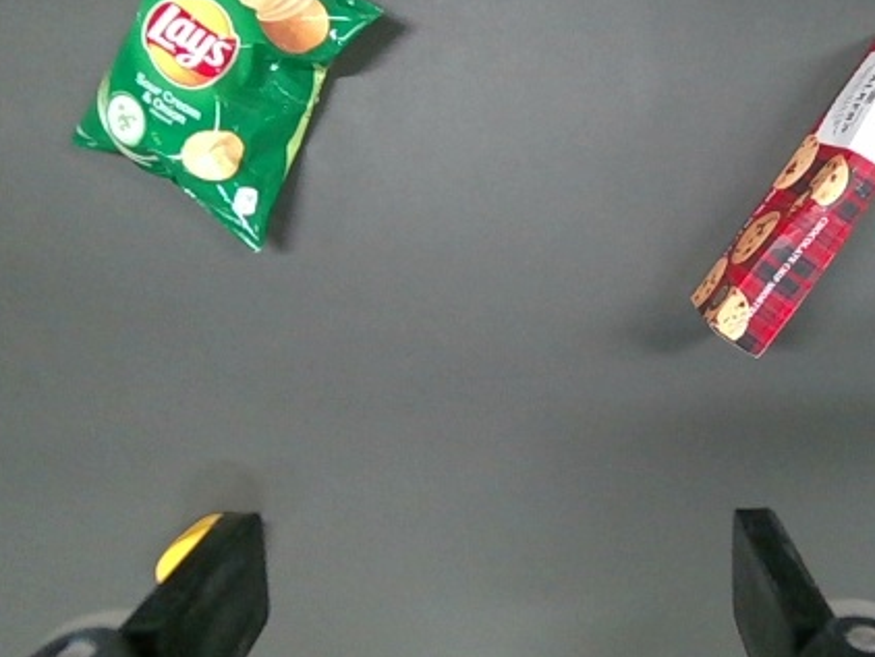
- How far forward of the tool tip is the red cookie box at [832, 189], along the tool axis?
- It's 34.2 cm.
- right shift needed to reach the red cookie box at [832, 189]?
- Yes.
